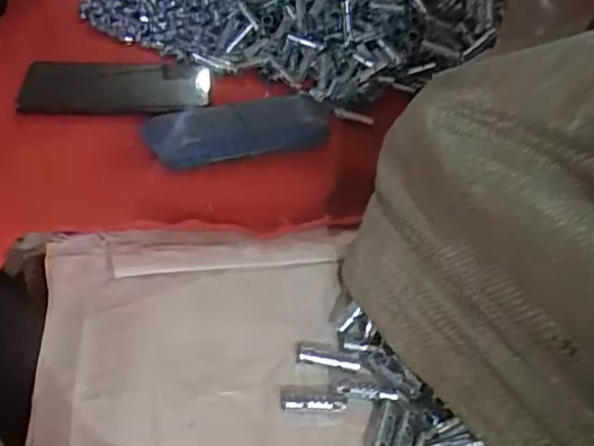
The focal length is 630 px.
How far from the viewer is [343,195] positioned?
521 millimetres

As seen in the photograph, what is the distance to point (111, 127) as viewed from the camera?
53.5 centimetres

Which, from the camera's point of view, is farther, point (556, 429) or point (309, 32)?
point (309, 32)

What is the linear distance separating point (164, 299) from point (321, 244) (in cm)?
12.3

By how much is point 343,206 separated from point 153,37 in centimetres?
28.5

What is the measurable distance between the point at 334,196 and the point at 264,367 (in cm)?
17.5

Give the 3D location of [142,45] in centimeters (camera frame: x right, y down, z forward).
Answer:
(-15.8, -18.1, 64.7)

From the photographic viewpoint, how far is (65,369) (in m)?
0.388

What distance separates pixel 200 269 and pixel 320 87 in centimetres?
24.2

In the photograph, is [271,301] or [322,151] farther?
[322,151]

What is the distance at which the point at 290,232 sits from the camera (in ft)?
1.574

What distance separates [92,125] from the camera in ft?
1.772

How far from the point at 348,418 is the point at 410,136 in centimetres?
18.3

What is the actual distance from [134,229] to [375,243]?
6.74 inches

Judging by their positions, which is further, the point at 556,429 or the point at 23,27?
the point at 23,27

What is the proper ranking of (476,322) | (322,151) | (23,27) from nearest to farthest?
(476,322) < (322,151) < (23,27)

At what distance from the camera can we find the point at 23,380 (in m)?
0.385

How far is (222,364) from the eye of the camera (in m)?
0.396

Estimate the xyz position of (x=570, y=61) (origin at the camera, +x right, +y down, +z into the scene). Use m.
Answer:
(0.151, -0.089, 0.348)

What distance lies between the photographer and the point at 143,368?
1.273 feet

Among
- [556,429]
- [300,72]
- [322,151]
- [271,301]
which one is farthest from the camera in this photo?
[300,72]

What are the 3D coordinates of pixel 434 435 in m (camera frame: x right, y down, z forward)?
(0.079, 0.122, 0.362)

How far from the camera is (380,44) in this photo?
2.055 ft
